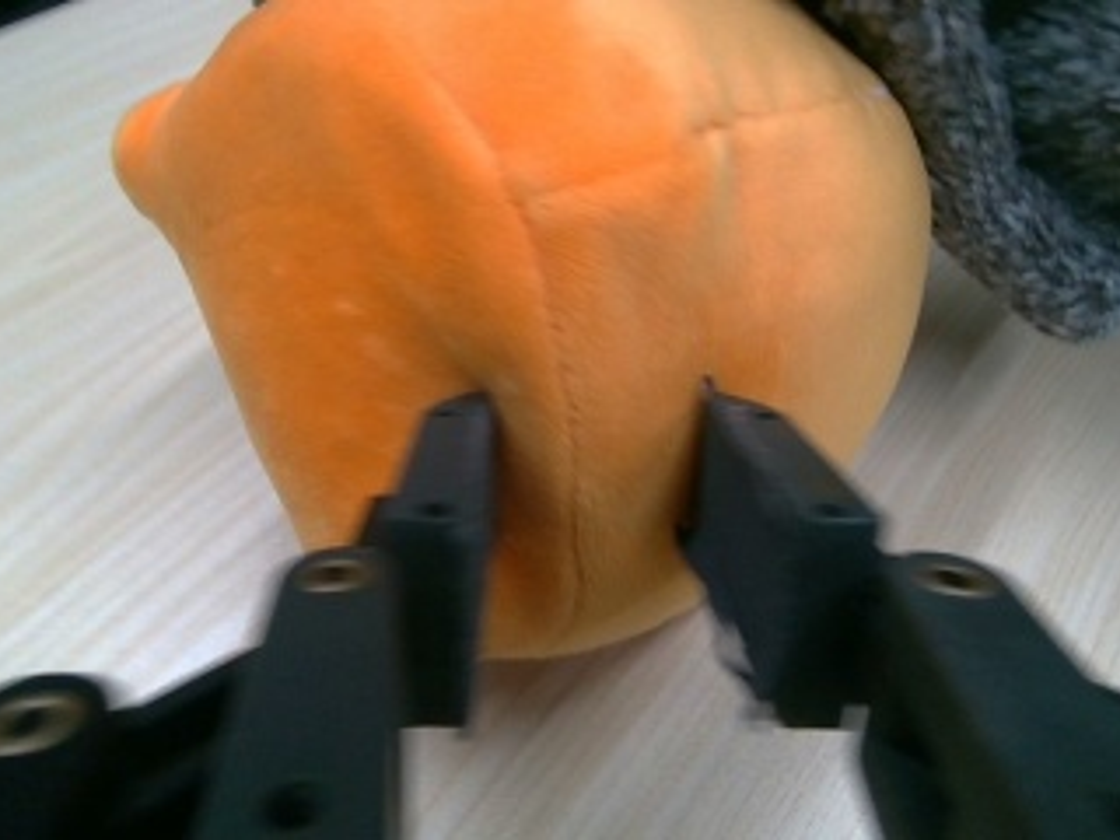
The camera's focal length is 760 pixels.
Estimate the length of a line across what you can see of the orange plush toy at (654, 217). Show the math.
Real span ≈ 12.0 cm
Opposite edges: (246, 422), (890, 100)
Span in pixels = sqrt((890 - 246)^2 + (422 - 100)^2) = 720 px
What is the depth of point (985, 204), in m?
0.14
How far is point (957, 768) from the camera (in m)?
0.06
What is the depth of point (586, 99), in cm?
10.4
